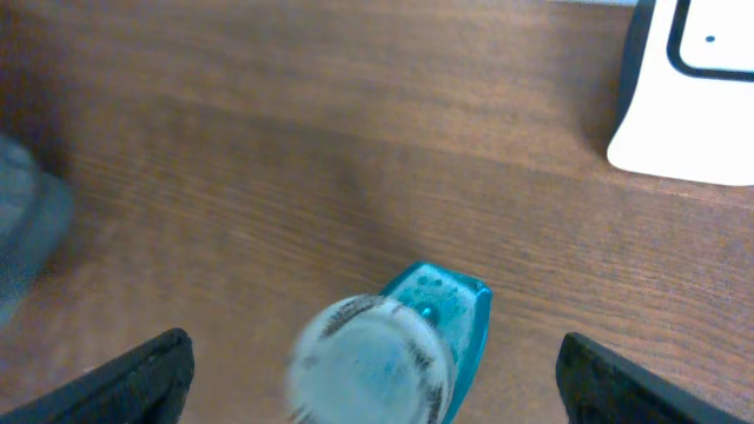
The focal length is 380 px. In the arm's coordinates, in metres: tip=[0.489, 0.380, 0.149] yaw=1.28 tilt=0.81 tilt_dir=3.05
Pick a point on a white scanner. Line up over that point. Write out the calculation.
White scanner: pixel (685, 133)
Going straight down, the gripper lands at: (372, 351)
Error right in the picture ~ 0.148 m
Error up in the picture ~ 0.112 m
Picture right, in the arm's axes = (cos(yaw), sin(yaw)) = (cos(1.28), sin(1.28)) = (0.287, 0.958)
Picture up, in the arm's axes = (-sin(yaw), cos(yaw)) = (-0.958, 0.287)
Move = error right * picture right + error up * picture up = 0.148 * (0.287, 0.958) + 0.112 * (-0.958, 0.287) = (-0.065, 0.174) m
Target = tip + move = (0.489, 0.380) + (-0.065, 0.174) = (0.424, 0.554) m
Length of the move = sqrt((-0.065)**2 + 0.174**2) = 0.186 m
Lined up before the move (within 0.02 m)? 0.186 >= 0.02, so no
